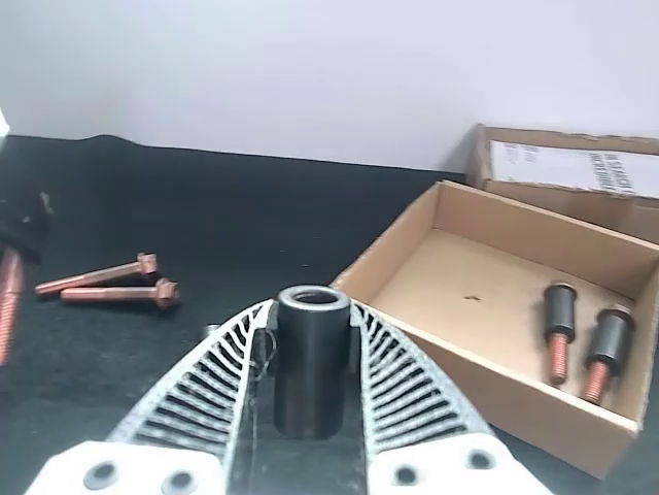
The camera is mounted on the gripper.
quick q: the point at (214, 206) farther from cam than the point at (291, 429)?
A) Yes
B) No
A
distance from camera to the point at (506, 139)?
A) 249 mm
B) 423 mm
B
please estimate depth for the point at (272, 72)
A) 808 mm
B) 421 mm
B
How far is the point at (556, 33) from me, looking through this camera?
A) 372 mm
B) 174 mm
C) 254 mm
A
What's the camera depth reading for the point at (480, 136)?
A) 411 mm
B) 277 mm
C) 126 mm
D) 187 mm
A
